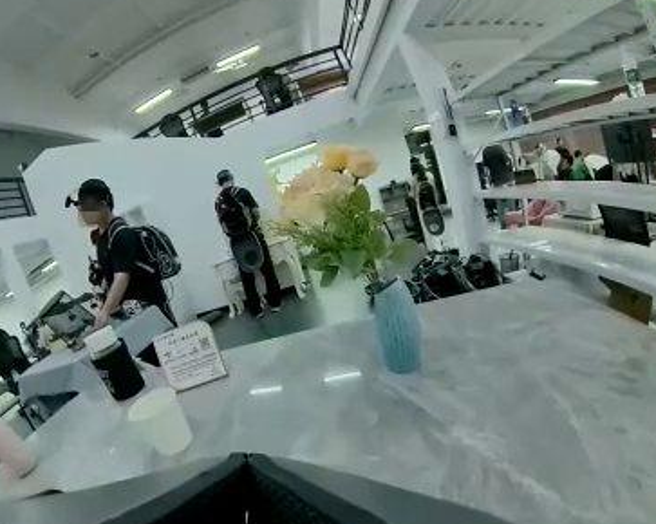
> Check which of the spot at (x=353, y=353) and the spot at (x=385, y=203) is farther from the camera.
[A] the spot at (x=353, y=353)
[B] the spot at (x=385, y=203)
B
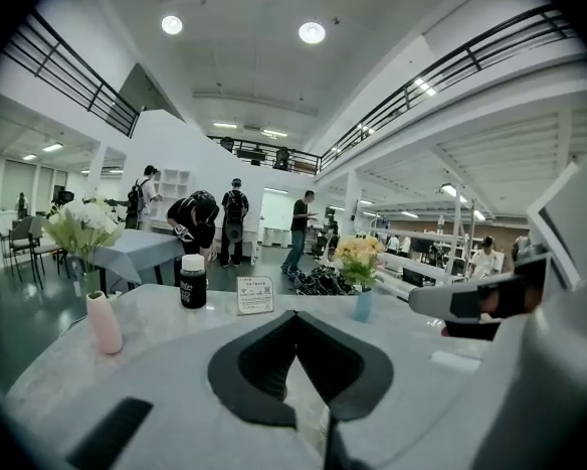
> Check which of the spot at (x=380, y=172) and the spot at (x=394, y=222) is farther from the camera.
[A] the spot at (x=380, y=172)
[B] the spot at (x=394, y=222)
B
